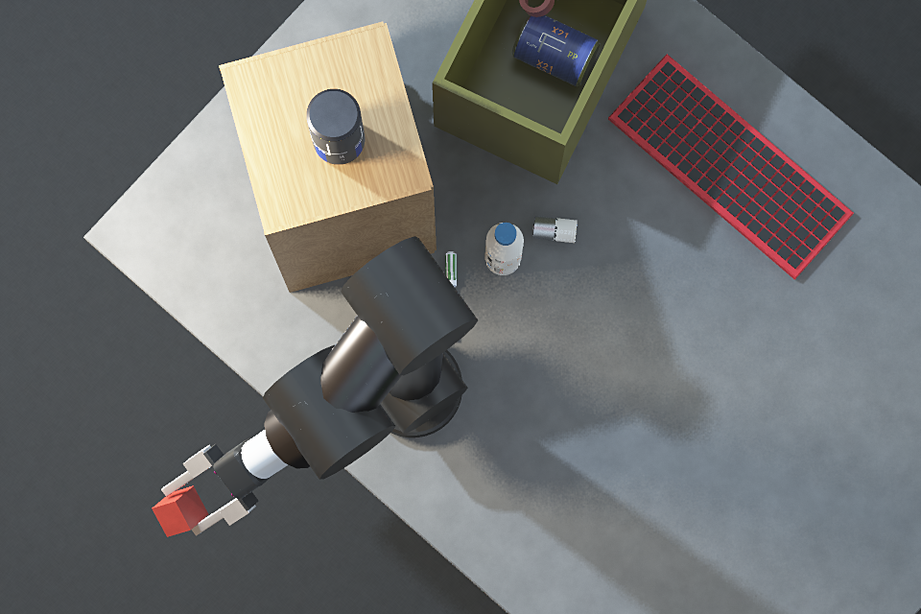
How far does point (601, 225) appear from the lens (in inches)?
117.46

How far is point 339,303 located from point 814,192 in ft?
2.314

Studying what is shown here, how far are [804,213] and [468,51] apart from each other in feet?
1.767

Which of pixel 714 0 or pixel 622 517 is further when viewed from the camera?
pixel 714 0

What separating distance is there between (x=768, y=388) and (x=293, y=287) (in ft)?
2.278

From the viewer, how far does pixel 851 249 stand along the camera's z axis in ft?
9.769

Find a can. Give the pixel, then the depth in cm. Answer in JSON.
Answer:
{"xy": [555, 49], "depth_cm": 295.3}

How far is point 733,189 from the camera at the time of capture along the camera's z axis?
2.976m

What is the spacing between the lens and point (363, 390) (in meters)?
2.348

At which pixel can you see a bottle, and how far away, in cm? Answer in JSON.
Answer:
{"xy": [504, 248], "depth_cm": 283.6}

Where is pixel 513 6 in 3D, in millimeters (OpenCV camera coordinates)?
(79, -444, 3040)

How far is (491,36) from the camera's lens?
9.946 feet

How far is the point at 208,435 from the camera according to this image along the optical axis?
381.0cm

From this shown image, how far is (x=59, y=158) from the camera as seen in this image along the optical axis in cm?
390.5

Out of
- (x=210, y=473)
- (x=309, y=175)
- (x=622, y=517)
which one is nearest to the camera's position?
(x=309, y=175)

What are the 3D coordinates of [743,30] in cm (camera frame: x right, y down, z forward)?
(54.4, -53.1, 395.3)

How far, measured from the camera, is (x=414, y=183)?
2599 millimetres

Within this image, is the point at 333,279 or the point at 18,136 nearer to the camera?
the point at 333,279

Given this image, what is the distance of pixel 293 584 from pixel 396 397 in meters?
1.085
